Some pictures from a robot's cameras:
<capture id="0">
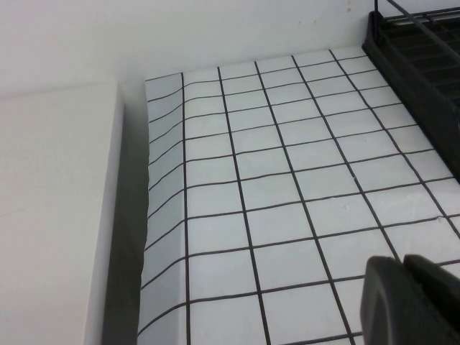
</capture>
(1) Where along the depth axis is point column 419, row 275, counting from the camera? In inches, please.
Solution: 4.0
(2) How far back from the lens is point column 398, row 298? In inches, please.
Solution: 3.5
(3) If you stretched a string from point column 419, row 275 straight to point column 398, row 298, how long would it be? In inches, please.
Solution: 0.6
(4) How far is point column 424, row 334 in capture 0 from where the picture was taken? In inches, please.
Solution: 3.1
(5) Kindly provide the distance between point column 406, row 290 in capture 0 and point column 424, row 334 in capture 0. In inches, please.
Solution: 0.6
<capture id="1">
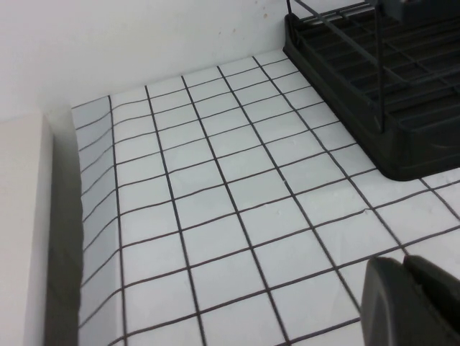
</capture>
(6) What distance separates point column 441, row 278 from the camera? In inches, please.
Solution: 3.9
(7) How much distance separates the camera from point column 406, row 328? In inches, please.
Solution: 3.2
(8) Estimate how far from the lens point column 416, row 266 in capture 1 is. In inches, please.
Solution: 4.2
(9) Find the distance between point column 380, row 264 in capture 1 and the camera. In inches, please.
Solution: 4.2
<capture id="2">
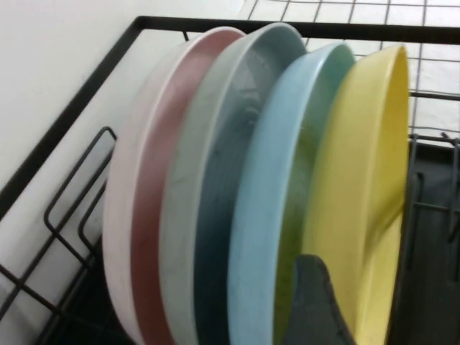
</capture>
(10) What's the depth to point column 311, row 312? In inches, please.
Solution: 3.3
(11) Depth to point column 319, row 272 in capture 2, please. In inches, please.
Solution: 4.0
